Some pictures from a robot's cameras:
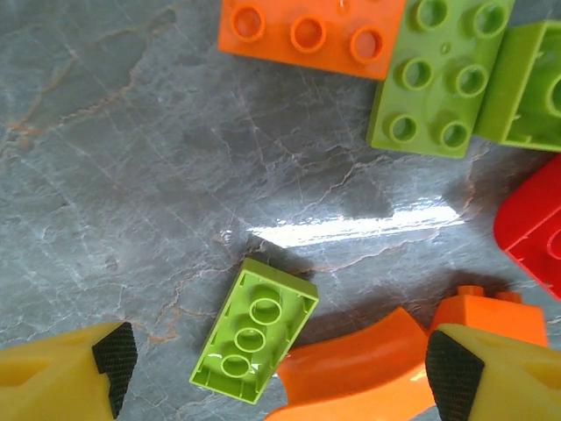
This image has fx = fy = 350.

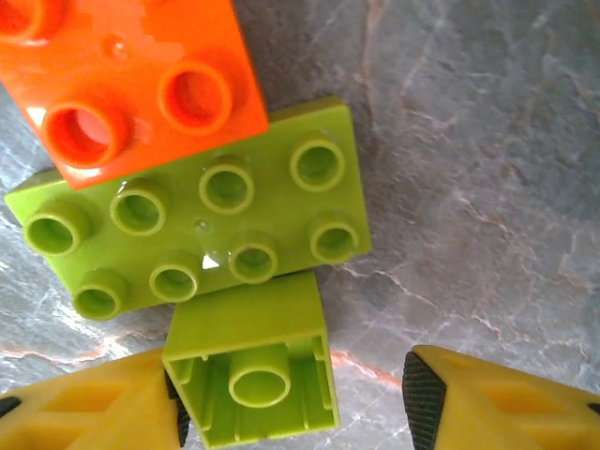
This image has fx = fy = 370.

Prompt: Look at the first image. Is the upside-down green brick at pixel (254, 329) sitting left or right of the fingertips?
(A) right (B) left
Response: B

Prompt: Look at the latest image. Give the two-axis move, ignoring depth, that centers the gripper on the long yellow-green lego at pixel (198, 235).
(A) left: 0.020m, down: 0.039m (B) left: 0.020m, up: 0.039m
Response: B

